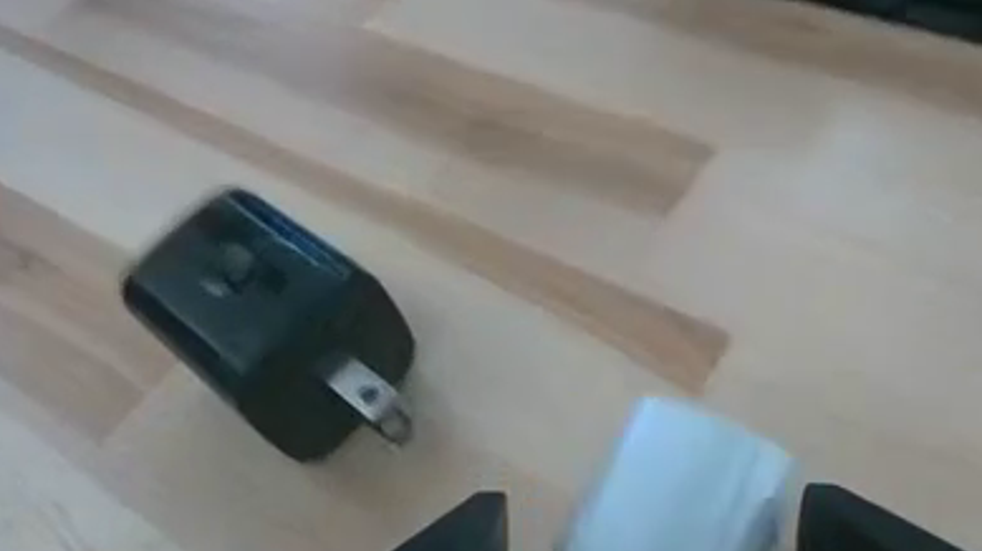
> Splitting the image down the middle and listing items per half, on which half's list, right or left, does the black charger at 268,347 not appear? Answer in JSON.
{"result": "right"}
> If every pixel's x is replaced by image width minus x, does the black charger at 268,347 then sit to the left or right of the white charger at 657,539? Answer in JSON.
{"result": "right"}
